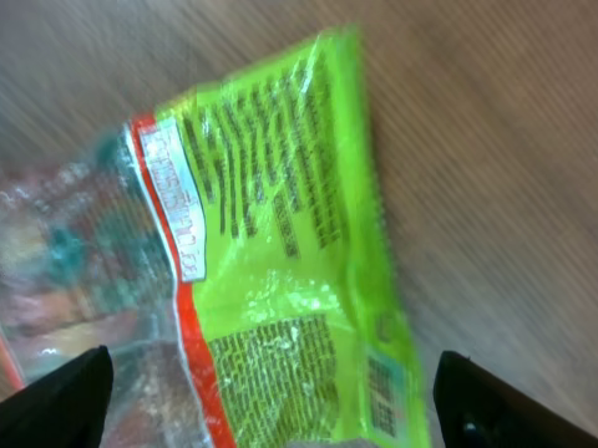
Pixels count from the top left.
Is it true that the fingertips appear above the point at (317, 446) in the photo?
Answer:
yes
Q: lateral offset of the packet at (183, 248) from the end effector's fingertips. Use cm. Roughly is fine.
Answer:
3 centimetres left
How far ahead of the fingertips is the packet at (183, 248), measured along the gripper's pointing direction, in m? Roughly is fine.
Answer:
0.06 metres
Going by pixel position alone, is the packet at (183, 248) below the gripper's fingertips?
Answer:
no
